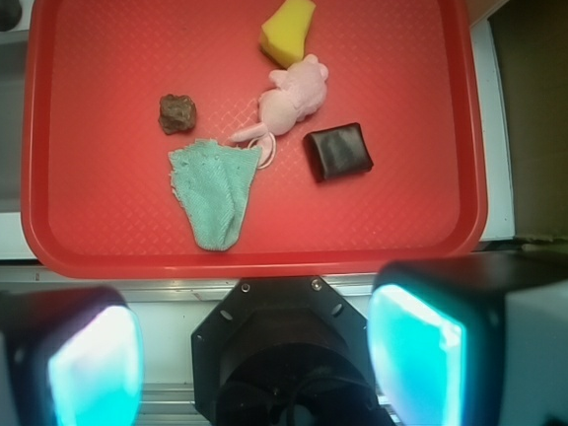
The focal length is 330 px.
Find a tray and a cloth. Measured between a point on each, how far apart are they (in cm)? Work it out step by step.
Tray: pixel (97, 71), depth ≈ 28.6 cm
Cloth: pixel (212, 190), depth ≈ 26.5 cm
Offset across the image ≈ 15.3 cm
Depth offset = 28.6 − 26.5 = 2.1 cm
Straight-line distance = √(offset across the image² + depth offset²) = √(15.3² + 2.1²) = 15.4 cm
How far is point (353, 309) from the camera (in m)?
0.261
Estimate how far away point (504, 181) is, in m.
0.298
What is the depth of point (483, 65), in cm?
30.5
